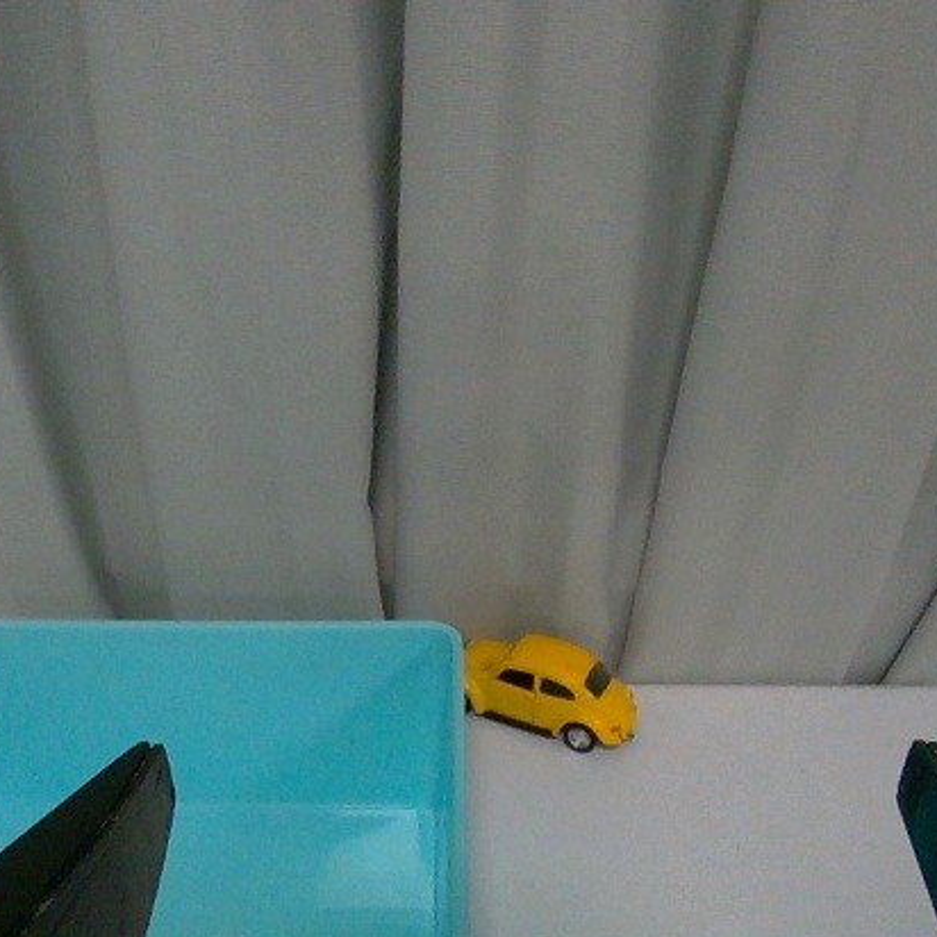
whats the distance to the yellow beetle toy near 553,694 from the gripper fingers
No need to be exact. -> 14 in
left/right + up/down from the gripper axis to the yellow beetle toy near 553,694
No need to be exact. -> 2 in right and 9 in down
